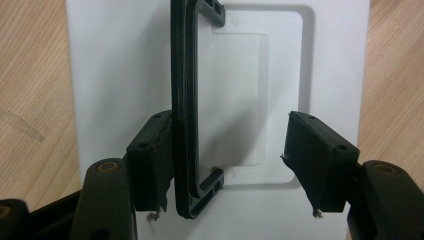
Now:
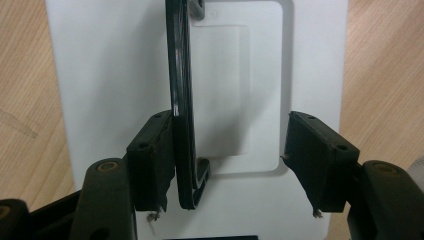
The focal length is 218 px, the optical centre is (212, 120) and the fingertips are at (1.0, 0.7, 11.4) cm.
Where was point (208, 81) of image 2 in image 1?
[225, 87]
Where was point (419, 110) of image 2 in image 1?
out of view
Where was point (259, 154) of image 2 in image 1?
[276, 164]
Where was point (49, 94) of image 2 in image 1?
[60, 97]
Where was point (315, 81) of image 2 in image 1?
[334, 91]
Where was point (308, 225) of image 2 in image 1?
[319, 234]
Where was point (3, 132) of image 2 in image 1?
[9, 134]
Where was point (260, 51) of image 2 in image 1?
[279, 60]
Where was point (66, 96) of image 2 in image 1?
[79, 99]
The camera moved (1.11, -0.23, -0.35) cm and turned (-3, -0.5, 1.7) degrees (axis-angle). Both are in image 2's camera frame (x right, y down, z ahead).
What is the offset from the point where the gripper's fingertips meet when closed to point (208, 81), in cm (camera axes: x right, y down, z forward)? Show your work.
Match in image 1: (225, 87)
Lens distortion: small
Without the rotation = (225, 87) rotated by (3, 0.5, -1.7) degrees = (226, 75)
Parallax in x = 226 − 208 = 18 px
Pixels from centre = 226 − 212 = 14 px
Depth = (focal length × move right − pixels from centre × move ahead) ÷ parallax = (218 × 1.11 − 14 × (-0.35)) ÷ 18 = (241.98 − (-4.9)) ÷ 18 = 246.88 ÷ 18 = 13.7 cm
Right of the camera = (x − centre x) × depth ÷ focal length = (208 − 212) × 13.7 ÷ 218 = -0.3 cm
Down from the camera = (y − centre y) × depth ÷ focal length = (81 − 120) × 13.7 ÷ 218 = -2.5 cm
From the fingertips = (right, down, depth) − fingertips = (-0.3, -2.5, 13.7) − (1.0, 0.7, 11.4) = (-1.3, -3.2, 2.3) cm
Would the fingertips close on that exact spot? no
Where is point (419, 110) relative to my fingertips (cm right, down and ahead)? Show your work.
Match in image 1: out of view, so can't triangulate
Depth by eye ≈ 16.4 cm
Right of the camera ≈ 15.8 cm
Down from the camera ≈ -0.7 cm
From the fingertips = (right, down, depth) − fingertips = (15.8, -0.7, 16.4) − (1.0, 0.7, 11.4) = (14.8, -1.4, 5.0) cm
Would the fingertips close on that exact spot? no
